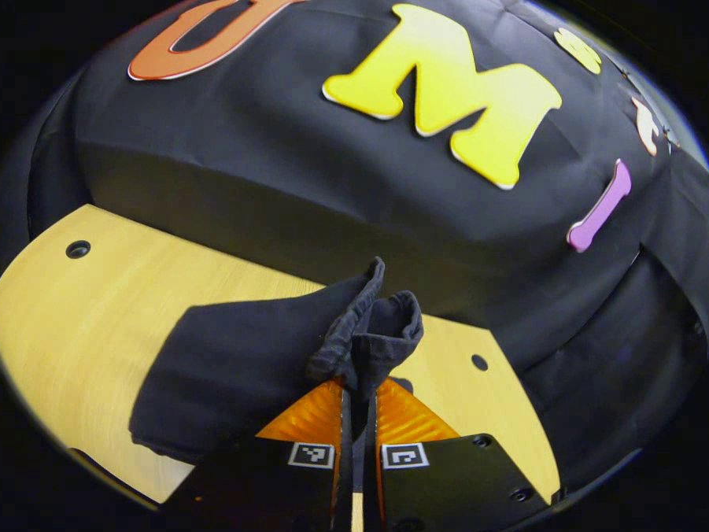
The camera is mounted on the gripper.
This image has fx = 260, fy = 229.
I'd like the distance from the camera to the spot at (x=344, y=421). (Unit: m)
0.086

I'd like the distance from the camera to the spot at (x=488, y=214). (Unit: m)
0.384

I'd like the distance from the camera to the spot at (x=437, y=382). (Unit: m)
0.388

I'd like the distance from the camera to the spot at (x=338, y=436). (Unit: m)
0.075

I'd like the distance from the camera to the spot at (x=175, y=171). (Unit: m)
0.306

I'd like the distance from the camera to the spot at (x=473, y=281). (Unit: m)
0.489

